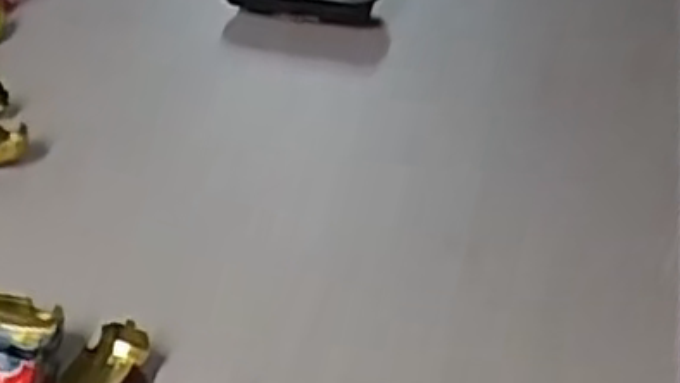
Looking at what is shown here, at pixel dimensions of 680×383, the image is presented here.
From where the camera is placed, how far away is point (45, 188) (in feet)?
2.324

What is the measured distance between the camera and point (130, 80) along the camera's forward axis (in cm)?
77.6

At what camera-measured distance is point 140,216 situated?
743mm

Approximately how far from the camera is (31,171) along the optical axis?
0.695 metres

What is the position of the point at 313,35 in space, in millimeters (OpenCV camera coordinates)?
(-19, -106, 772)

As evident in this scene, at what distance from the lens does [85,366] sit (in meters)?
0.546

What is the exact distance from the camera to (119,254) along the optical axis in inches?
28.99

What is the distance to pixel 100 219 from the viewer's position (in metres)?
0.733

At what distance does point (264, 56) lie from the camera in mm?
779

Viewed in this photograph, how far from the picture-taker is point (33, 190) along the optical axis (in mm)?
702
